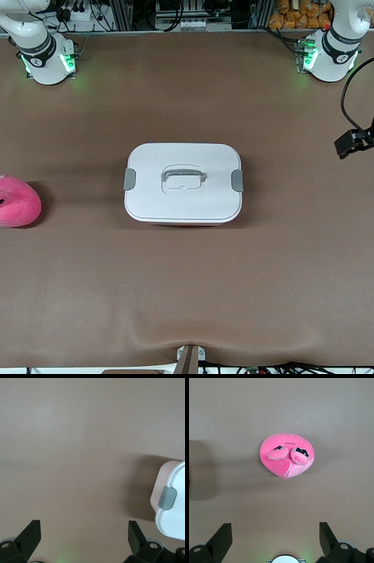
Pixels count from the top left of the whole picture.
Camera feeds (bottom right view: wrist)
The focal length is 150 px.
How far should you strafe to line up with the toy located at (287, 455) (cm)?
1.8 cm to the right.

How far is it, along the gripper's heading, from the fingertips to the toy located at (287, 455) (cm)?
28.5 cm.

